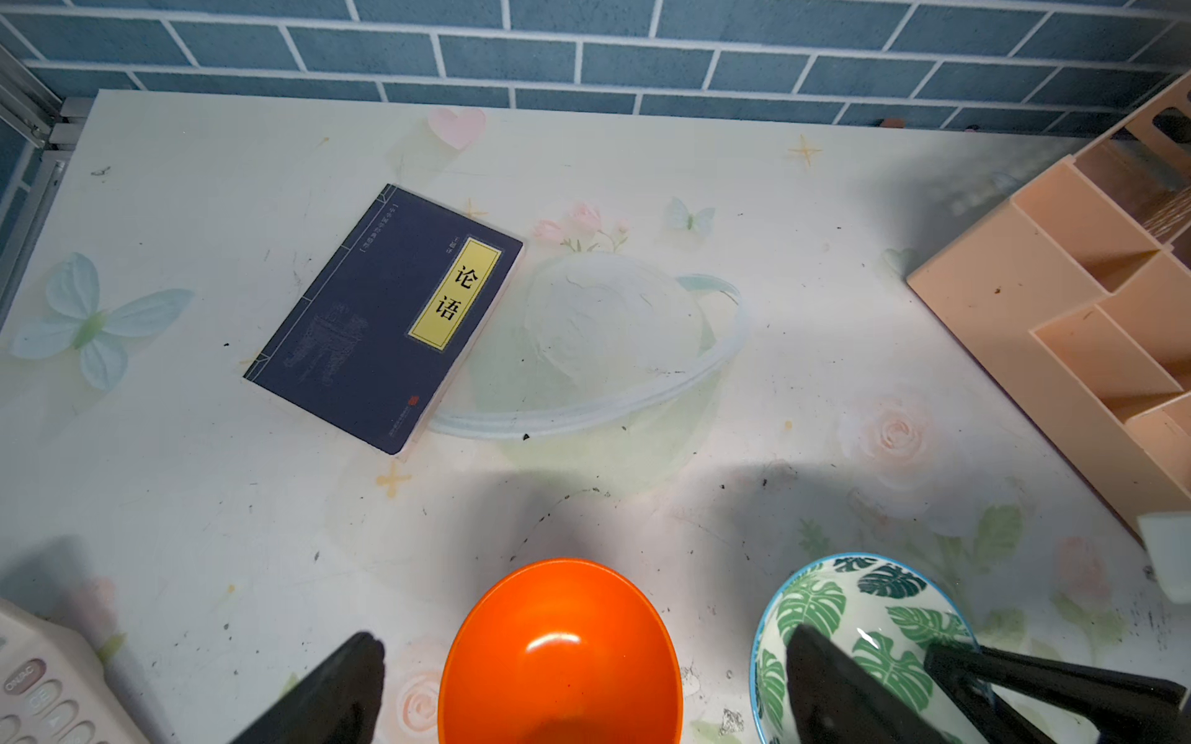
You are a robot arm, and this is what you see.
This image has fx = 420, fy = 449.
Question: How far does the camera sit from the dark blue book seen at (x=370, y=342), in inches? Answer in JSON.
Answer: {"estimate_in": 12.0}

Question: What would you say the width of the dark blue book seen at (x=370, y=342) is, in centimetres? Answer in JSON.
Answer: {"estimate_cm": 13.0}

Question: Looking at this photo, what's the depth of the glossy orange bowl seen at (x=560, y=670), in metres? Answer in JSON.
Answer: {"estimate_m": 0.247}

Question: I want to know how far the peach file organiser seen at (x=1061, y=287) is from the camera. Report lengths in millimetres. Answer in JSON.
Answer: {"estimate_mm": 275}

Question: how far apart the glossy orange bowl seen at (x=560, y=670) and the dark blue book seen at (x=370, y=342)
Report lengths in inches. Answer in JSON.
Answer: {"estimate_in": 9.5}

